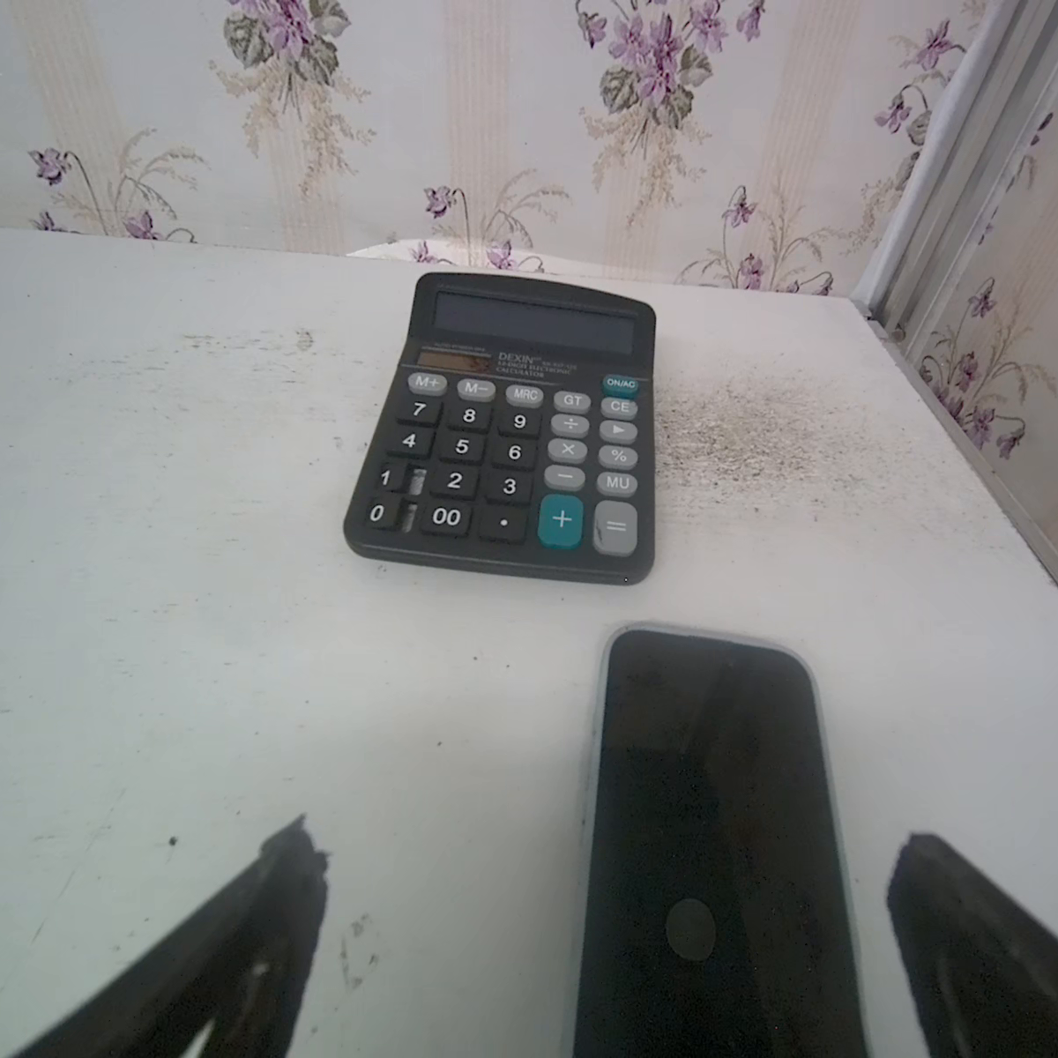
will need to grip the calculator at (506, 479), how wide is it 0.119 m
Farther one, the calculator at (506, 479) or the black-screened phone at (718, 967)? the calculator
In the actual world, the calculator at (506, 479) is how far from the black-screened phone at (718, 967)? 0.166 m
